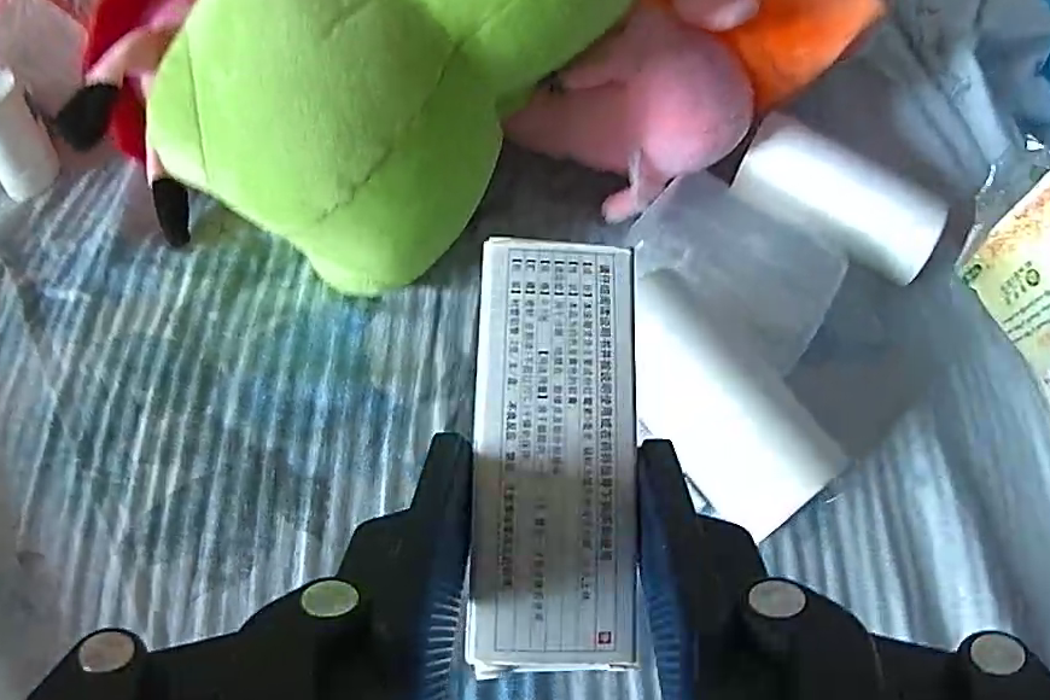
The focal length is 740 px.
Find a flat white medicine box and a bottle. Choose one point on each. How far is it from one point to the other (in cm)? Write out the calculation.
Flat white medicine box: pixel (556, 409), depth ≈ 11.8 cm
Bottle: pixel (12, 139), depth ≈ 27.1 cm
Gap across the image ≈ 25.7 cm
Depth gap = 27.1 − 11.8 = 15.3 cm
Distance = √(gap across the image² + depth gap²) = √(25.7² + 15.3²) = 29.9 cm
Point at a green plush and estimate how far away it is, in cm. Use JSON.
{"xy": [403, 23], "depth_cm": 21.7}
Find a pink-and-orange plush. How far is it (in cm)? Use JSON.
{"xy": [693, 71], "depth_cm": 29.1}
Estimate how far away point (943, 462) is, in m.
0.270
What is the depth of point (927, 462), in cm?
26.9
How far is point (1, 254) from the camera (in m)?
0.272
